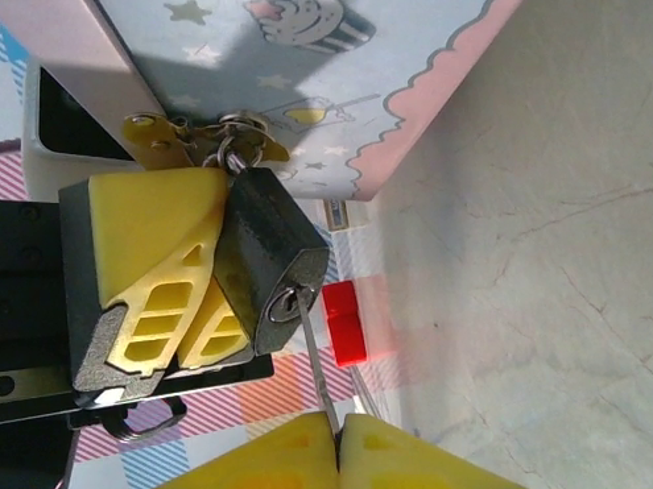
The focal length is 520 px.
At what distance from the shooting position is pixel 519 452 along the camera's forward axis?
0.592 ft

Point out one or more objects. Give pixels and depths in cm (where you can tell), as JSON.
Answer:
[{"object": "small dark padlock", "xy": [267, 258], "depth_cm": 10.6}, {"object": "small red block", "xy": [343, 320], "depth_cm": 52.4}, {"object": "pale-blue cartoon tin", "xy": [348, 48]}, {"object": "thin grey key", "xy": [319, 371]}]

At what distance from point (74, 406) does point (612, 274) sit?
156 mm

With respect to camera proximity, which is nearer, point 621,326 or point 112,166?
point 621,326

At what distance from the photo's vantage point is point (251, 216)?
0.361ft

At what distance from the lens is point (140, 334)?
0.13 metres

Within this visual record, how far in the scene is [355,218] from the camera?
0.42 metres

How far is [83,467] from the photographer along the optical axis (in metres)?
0.72

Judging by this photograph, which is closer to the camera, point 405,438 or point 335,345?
point 405,438

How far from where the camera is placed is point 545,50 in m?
0.12

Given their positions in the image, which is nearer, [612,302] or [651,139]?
[651,139]

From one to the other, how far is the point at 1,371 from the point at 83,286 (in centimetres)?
5.1

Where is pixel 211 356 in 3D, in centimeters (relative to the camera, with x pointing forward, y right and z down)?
(15.6, -3.5, 3.4)

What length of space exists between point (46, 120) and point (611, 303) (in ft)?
0.58

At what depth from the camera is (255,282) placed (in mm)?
109

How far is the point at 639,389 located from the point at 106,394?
0.14 metres

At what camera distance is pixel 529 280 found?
0.15m

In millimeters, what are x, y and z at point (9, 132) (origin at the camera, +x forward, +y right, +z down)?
(630, -386, -137)
